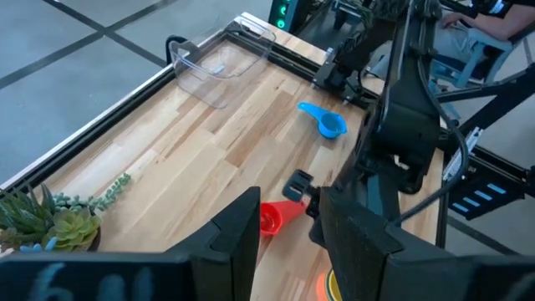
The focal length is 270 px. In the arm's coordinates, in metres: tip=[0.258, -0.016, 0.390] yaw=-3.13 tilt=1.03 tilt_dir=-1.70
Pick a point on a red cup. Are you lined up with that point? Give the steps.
Red cup: at (269, 219)
Where the gripper would land if lowered vertically: below the picture
Offset right in the picture ~ 0.076 m
Offset up in the picture ~ 0.168 m
Picture right, in the arm's axes = (cos(yaw), sin(yaw)) = (cos(-3.13), sin(-3.13)) = (-1.000, -0.012)
Picture up, in the arm's axes = (-sin(yaw), cos(yaw)) = (0.012, -1.000)
Move = offset right * picture right + offset up * picture up = 0.076 * (-1.000, -0.012) + 0.168 * (0.012, -1.000) = (-0.074, -0.169) m
Goal = tip + move = (0.258, -0.016) + (-0.074, -0.169) = (0.184, -0.185) m
Length of the move = sqrt((-0.074)**2 + (-0.169)**2) = 0.184 m
Lined up (within 0.02 m)? 0.184 >= 0.02, so no
